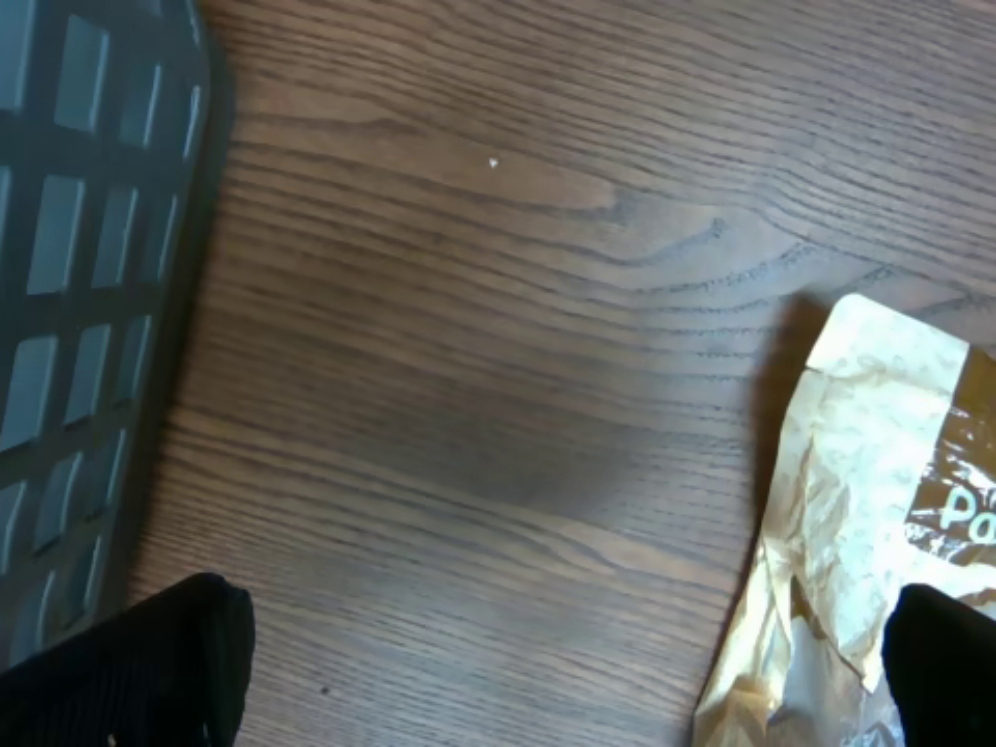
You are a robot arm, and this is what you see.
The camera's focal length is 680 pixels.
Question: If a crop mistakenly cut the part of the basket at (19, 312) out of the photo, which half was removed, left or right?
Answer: left

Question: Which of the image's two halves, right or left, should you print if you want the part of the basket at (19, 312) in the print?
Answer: left

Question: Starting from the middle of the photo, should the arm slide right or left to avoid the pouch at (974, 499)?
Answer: left

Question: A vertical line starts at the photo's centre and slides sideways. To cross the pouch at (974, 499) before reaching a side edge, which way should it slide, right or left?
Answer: right

